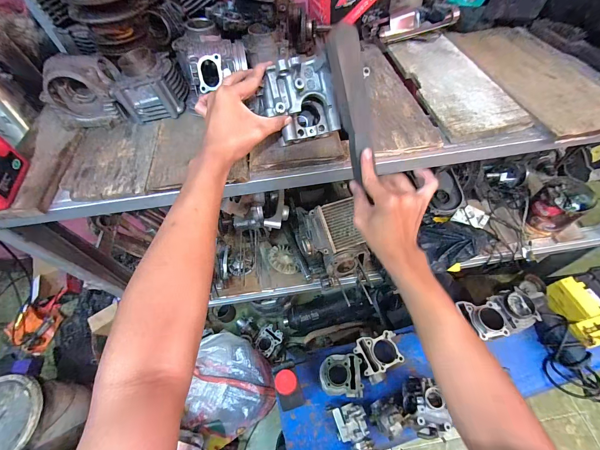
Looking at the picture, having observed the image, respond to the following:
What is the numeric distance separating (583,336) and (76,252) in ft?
4.40

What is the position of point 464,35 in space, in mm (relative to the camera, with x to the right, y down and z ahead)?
(425, -488, 705)

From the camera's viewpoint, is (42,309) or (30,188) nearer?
(30,188)

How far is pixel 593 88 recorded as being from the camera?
52.7 centimetres

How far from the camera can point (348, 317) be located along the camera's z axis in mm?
1279

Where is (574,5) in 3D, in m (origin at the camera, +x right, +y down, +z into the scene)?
(0.595, -0.475, 0.593)

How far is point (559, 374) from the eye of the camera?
2.522 ft

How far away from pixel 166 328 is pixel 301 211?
26.40 inches

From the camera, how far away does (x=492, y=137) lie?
49.4cm

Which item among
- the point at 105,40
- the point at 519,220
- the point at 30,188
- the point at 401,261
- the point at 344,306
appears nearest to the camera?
the point at 401,261

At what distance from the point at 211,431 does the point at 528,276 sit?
1.21m

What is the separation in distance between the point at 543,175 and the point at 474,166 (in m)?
0.39

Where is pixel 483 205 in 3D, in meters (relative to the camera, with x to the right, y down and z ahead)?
(0.698, -0.073, 1.042)

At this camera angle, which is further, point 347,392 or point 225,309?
point 225,309

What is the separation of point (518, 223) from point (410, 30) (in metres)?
0.76

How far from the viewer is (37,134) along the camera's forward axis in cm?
53.1

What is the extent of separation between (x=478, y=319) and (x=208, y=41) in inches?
35.17

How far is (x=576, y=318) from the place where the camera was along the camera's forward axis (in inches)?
31.09

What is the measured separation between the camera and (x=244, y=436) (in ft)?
3.75

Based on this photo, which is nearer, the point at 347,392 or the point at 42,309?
the point at 347,392

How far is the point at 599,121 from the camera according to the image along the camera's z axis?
475 millimetres

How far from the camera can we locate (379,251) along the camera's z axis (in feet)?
1.20

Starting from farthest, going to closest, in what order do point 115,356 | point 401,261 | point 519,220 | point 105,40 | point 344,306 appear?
point 344,306 > point 519,220 > point 105,40 > point 401,261 > point 115,356
